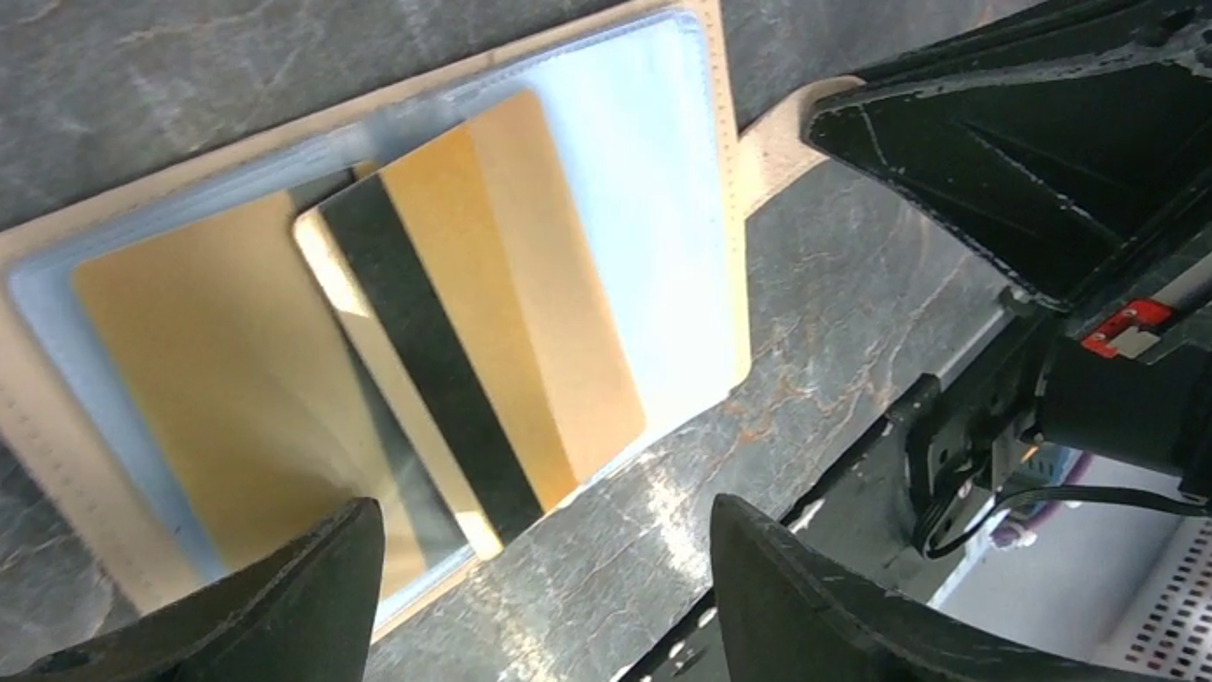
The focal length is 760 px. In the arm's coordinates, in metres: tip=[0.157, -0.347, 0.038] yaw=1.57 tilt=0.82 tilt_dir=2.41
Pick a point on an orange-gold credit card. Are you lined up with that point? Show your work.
Orange-gold credit card: at (499, 332)
Where the gripper would land if lowered straight down: (490, 484)
Offset right in the picture: about 0.002 m
Offset up in the picture: about 0.033 m
Picture right, in the arm's axes = (cos(yaw), sin(yaw)) = (cos(1.57), sin(1.57)) = (0.001, 1.000)
Picture up, in the arm's axes = (-sin(yaw), cos(yaw)) = (-1.000, 0.001)
Move = offset right * picture right + offset up * picture up = 0.002 * (0.001, 1.000) + 0.033 * (-1.000, 0.001) = (-0.033, 0.002) m
Target = tip + move = (0.157, -0.347) + (-0.033, 0.002) = (0.124, -0.345) m
Distance to move = sqrt((-0.033)^2 + 0.002^2) = 0.033 m
Lined up (within 0.02 m)? 0.033 >= 0.02, so no
